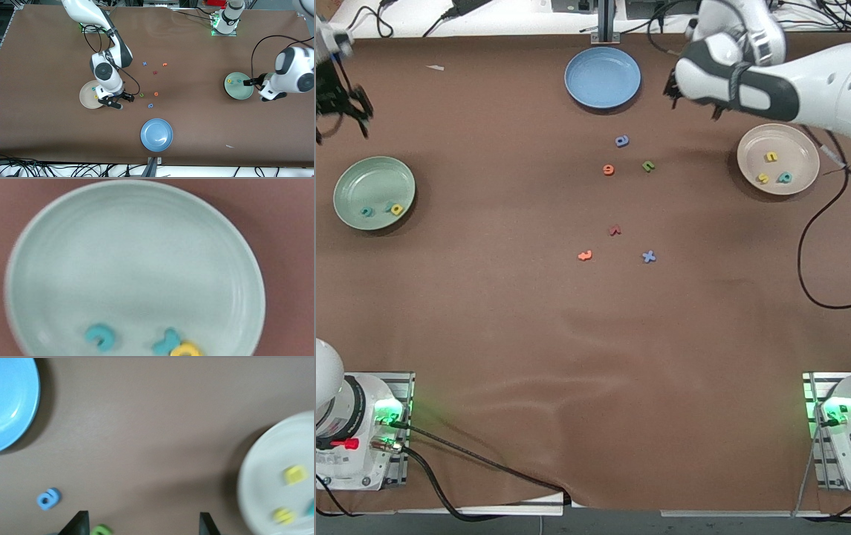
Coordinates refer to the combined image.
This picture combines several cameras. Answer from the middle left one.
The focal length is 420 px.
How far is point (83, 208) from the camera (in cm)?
30.7
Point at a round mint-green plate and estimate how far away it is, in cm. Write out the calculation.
Position in the image: (133, 233)
Edge pixels: (4, 297), (264, 297)
Size in pixels = 264 - 4 = 260 px
Physical size ≈ 19.8 cm
Depth = focal length * physical size / size in pixels = 420 * 19.8 / 260 = 32.0 cm
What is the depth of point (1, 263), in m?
0.345
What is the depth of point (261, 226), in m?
0.307
